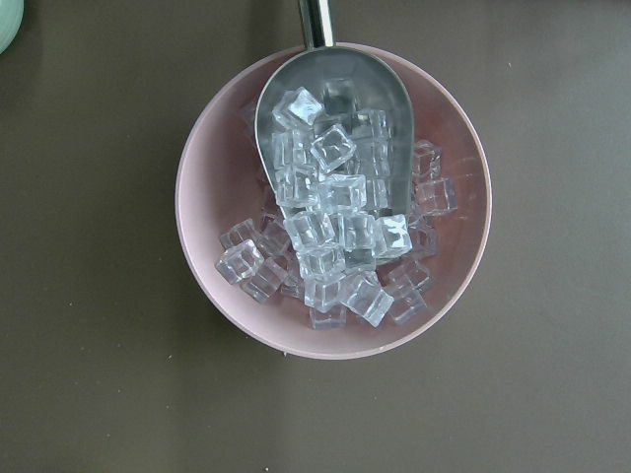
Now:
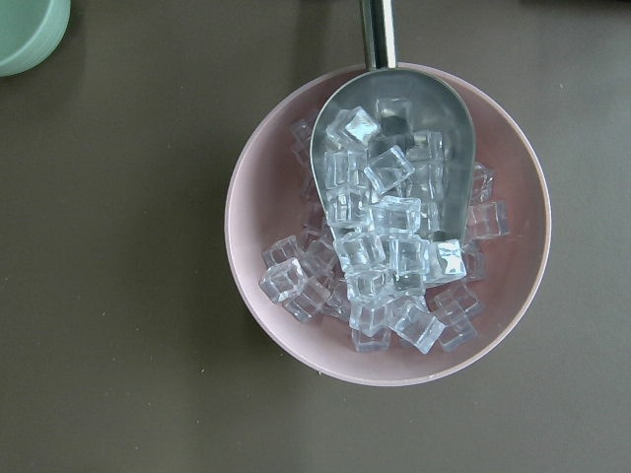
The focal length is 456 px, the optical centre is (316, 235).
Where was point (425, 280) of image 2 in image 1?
[374, 255]
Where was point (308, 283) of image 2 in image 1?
[264, 264]
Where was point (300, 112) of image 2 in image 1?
[248, 96]
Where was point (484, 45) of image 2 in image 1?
[434, 27]
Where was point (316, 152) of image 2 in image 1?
[263, 133]
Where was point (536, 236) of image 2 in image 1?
[479, 209]
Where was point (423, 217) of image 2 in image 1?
[369, 194]
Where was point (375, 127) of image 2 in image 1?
[319, 107]
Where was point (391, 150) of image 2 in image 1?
[335, 128]
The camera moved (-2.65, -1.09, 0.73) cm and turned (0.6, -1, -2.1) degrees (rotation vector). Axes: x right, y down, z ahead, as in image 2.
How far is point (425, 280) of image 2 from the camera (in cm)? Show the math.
In image 1: (374, 255)
Lens distortion: small
Without the rotation = (374, 255) rotated by (-0.6, 1, 2.1) degrees = (381, 262)
Disparity in x = 381 - 425 = -44 px
Pixels from centre = 381 - 316 = 65 px
Depth = (focal length × move right - pixels from centre × move ahead) / disparity = (456 × (-2.65) - 65 × 0.73) / (-44) = (-1208.4 - 47.45) / (-44) = -1255.85 / (-44) = 28.5 cm
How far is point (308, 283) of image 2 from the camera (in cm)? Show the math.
In image 1: (264, 264)
Lens distortion: small
Without the rotation = (264, 264) rotated by (-0.6, 1, 2.1) degrees = (271, 267)
Disparity in x = 271 - 308 = -37 px
Pixels from centre = 271 - 316 = -45 px
Depth = (focal length × move right - pixels from centre × move ahead) / disparity = (456 × (-2.65) - (-45) × 0.73) / (-37) = (-1208.4 - (-32.85)) / (-37) = -1175.55 / (-37) = 31.8 cm
